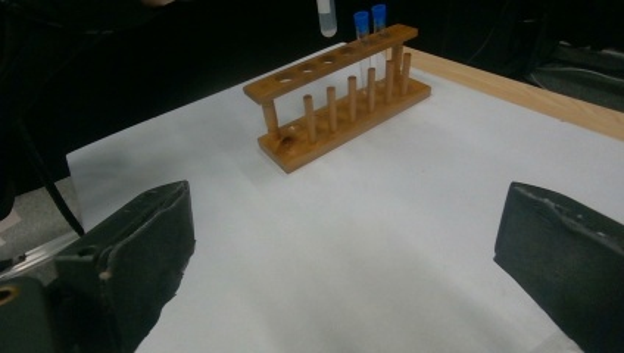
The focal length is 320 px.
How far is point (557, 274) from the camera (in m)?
0.07
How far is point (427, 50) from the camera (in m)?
1.53
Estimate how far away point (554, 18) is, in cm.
136.9
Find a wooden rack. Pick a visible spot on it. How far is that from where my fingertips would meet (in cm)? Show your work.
Where the fingertips would meet: pixel (336, 194), depth ≈ 11.2 cm
Wooden rack: pixel (295, 143), depth ≈ 37.6 cm
Ahead = object depth - fingertip depth = 37.6 - 11.2 = 26.4 cm
Right of the fingertips ≈ -2.8 cm
Down from the fingertips ≈ -4.5 cm
Distance = √(ahead² + right² + down²) = √(26.4² + (-2.8)² + (-4.5)²) = 26.9 cm
